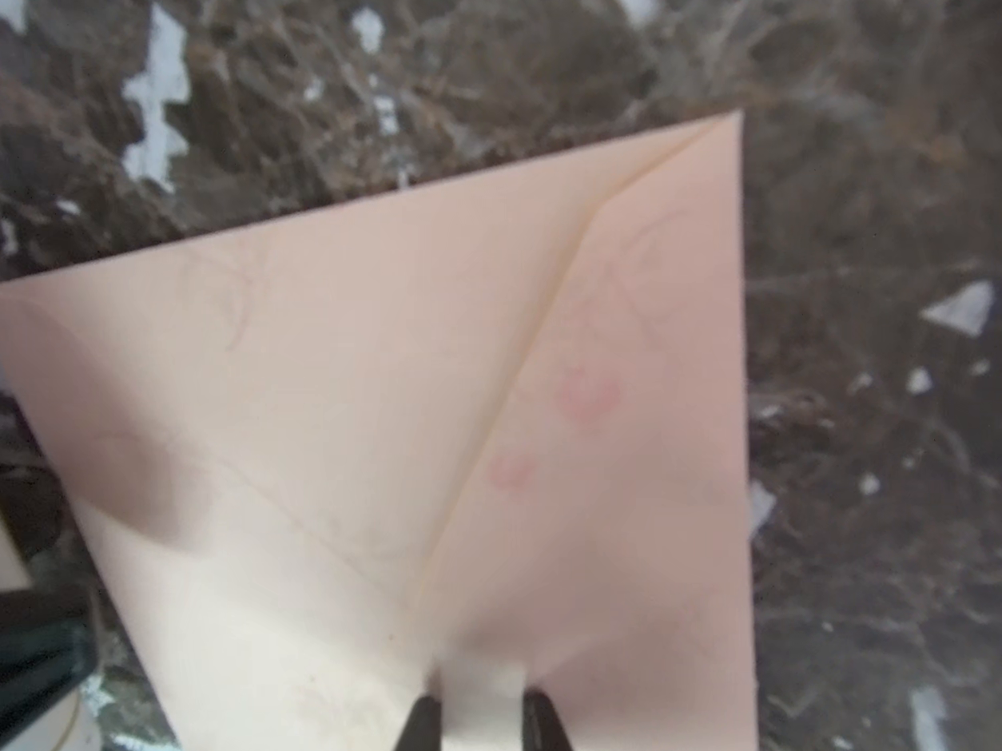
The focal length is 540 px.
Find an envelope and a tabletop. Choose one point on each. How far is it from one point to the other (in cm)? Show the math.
Envelope: pixel (380, 405), depth ≈ 7.9 cm
Tabletop: pixel (960, 225), depth ≈ 6.2 cm
Offset in the image plane ≈ 7.3 cm
Depth offset = 7.9 − 6.2 = 1.7 cm
Total distance = √(offset in the image plane² + depth offset²) = √(7.3² + 1.7²) = 7.5 cm
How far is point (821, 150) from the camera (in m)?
0.062
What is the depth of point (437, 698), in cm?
9.6
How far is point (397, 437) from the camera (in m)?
0.080
